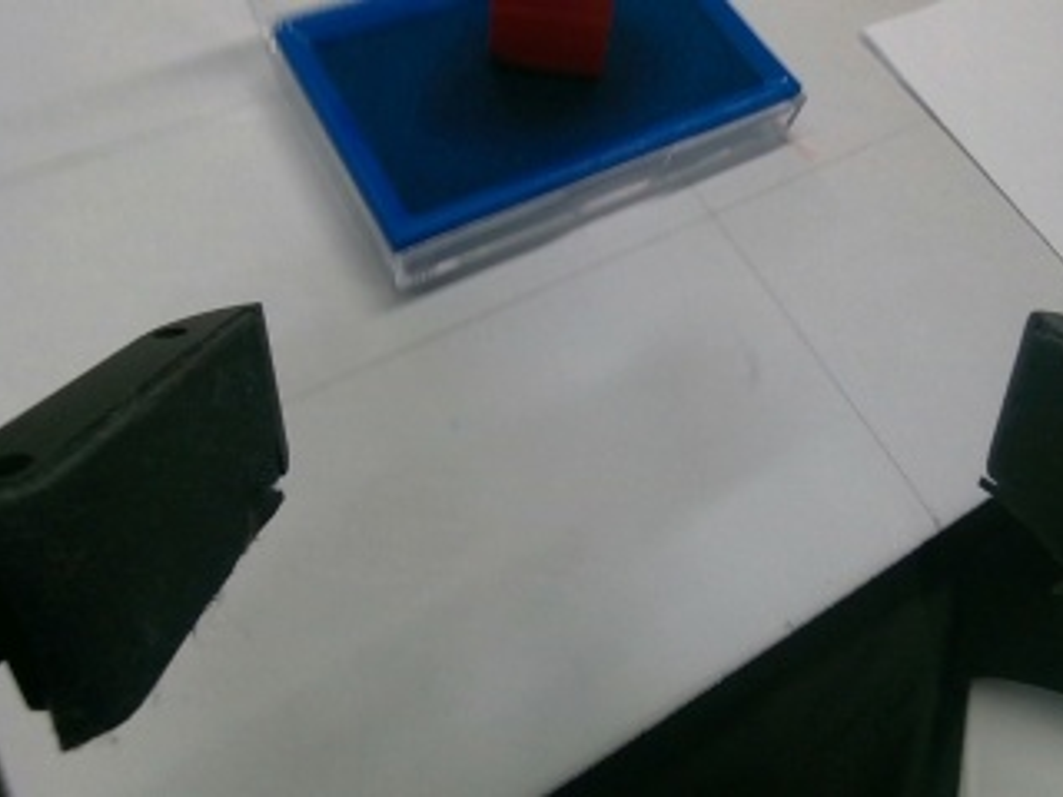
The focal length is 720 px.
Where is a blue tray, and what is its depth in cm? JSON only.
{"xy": [463, 134], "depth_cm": 19.6}
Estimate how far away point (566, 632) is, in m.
0.163
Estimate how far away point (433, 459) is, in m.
0.174
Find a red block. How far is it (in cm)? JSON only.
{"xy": [533, 48], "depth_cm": 20.4}
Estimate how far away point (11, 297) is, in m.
0.176
